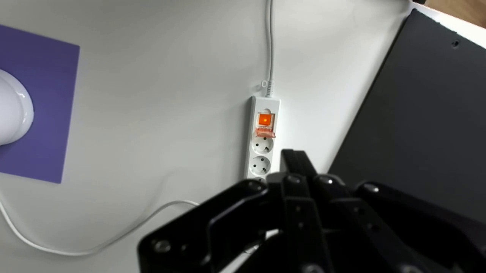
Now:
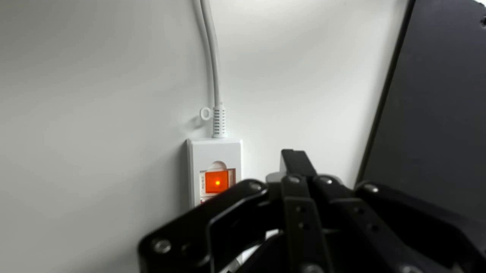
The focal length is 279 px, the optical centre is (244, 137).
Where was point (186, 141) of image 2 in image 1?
[252, 96]
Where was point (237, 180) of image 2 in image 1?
[274, 121]
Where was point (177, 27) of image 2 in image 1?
[256, 36]
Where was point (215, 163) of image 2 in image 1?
[265, 109]
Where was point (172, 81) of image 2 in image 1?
[249, 64]
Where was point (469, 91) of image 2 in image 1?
[435, 89]
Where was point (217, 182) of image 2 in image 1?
[265, 120]
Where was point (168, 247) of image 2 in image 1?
on the gripper
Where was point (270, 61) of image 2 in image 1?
[304, 58]
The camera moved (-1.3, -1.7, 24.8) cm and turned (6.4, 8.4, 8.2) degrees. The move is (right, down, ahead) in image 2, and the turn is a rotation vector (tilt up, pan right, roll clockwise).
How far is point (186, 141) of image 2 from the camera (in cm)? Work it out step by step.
Match in image 1: (252, 96)
Lens distortion: small
Without the rotation = (252, 96) rotated by (-6.4, -8.4, -8.2) degrees = (207, 129)
Disparity in x = 207 − 186 = 21 px
Pixels from centre = 207 − 244 = -37 px
Depth = (focal length × move right − pixels from centre × move ahead) ÷ disparity = (279 × (-1.3) − (-37) × 24.8) ÷ 21 = (-362.7 − (-917.6)) ÷ 21 = 554.9 ÷ 21 = 26.4 cm
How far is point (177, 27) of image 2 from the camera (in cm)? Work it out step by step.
Match in image 1: (256, 36)
Lens distortion: small
Without the rotation = (256, 36) rotated by (-6.4, -8.4, -8.2) degrees = (203, 72)
Disparity in y = 72 − 27 = 45 px
Pixels from centre = 72 − 137 = -65 px
Depth = (focal length × move down − pixels from centre × move ahead) ÷ disparity = (279 × (-1.7) − (-65) × 24.8) ÷ 45 = (-474.3 − (-1612)) ÷ 45 = 1137.7 ÷ 45 = 25.3 cm
